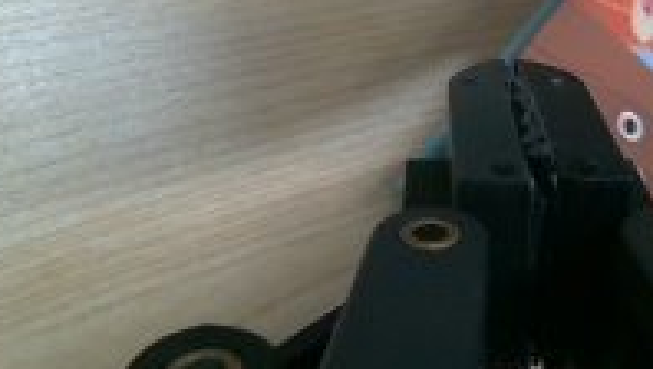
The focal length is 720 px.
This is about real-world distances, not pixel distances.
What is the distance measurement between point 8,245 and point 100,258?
13 mm

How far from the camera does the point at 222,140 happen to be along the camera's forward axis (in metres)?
0.124

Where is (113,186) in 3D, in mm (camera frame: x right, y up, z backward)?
(-33, 0, -119)

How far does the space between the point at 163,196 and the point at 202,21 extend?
30mm

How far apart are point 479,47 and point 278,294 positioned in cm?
6.2

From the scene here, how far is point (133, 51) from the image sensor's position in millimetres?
121

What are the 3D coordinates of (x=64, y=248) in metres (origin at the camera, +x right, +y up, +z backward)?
(-0.039, -0.009, -0.116)

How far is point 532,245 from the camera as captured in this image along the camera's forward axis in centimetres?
7.8

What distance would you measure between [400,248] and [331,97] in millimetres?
63

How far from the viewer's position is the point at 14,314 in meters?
0.113

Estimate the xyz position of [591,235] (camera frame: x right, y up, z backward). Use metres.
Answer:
(0.029, -0.006, -0.076)

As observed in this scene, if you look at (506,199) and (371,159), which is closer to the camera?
(506,199)

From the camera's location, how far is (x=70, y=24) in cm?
11.9

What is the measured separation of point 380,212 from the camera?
0.131m

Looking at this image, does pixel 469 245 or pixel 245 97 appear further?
pixel 245 97

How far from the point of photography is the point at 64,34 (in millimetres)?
118

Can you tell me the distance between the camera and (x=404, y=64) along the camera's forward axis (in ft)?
0.443

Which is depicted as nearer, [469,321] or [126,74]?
[469,321]

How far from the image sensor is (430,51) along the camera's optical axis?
137mm

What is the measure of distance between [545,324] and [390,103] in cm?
6.2

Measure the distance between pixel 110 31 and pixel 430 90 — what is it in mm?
57
